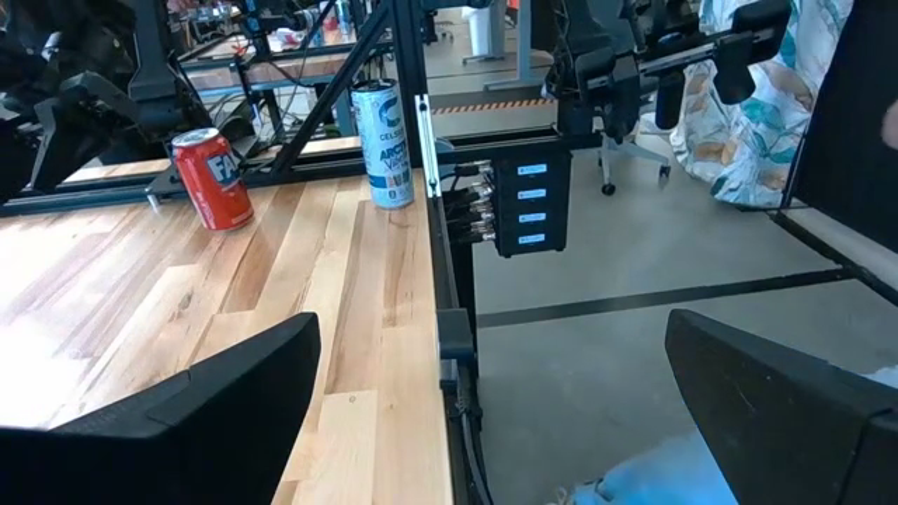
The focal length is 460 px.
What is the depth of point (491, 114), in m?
3.075
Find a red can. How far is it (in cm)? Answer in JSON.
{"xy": [204, 156], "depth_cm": 54.6}
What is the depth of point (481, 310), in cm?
173.5
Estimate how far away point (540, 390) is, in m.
1.403
